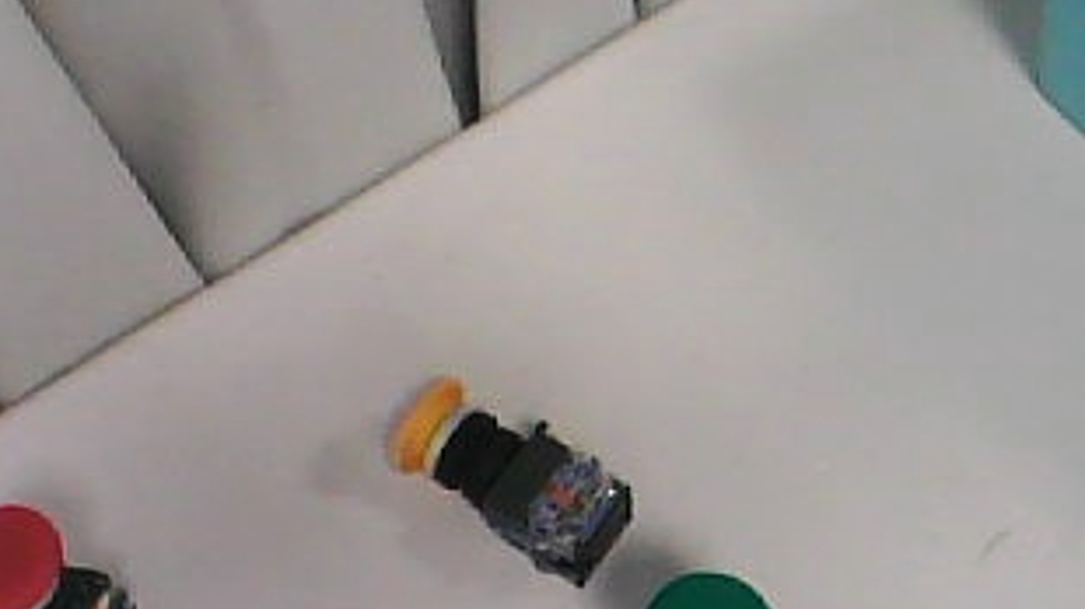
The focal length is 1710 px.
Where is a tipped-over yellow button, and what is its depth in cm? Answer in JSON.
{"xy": [439, 400], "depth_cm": 58.1}
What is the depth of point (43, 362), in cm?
62.9
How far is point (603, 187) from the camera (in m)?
0.655
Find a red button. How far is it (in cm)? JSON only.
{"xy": [5, 551], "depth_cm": 52.7}
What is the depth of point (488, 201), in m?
0.657
